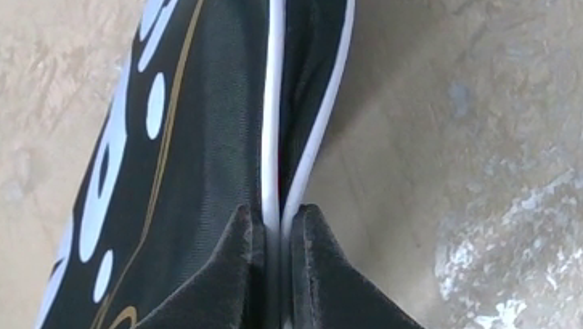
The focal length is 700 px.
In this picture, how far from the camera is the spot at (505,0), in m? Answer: Approx. 0.277 meters.
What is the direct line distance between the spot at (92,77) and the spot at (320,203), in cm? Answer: Approx. 14.5 centimeters.
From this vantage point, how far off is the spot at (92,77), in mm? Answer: Approx. 379 millimeters.
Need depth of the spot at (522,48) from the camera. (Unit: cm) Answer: Approx. 27.9 centimeters.
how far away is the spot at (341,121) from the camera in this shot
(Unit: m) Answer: Approx. 0.321 meters.
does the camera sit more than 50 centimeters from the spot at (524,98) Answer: No.
